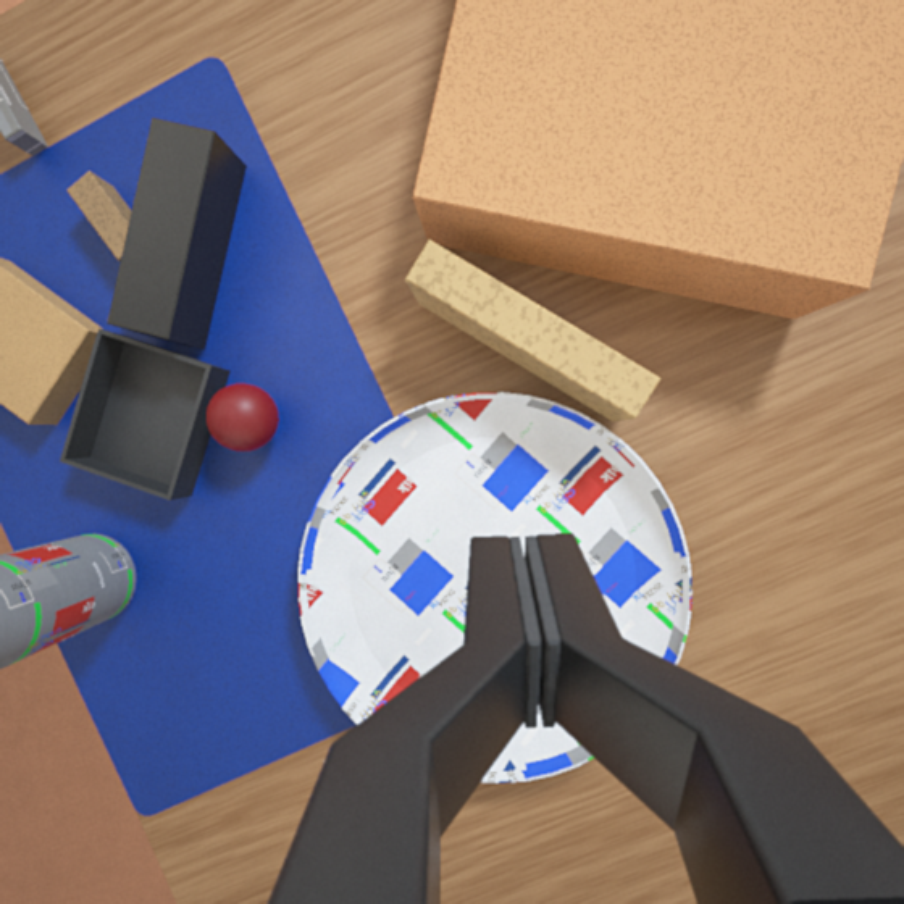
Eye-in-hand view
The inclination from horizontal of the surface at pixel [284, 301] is 0 deg.
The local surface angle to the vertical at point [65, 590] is 0 deg.
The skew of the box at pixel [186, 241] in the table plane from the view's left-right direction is 76 deg.
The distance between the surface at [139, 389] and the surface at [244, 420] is 9 centimeters.
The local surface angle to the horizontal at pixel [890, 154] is 0 deg.
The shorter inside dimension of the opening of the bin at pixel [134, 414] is 6 centimeters.
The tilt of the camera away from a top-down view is 5 deg.
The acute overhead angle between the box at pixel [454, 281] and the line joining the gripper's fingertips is 34 deg.
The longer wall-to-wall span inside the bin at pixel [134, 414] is 7 centimeters.
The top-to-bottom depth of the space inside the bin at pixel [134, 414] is 2 centimeters.
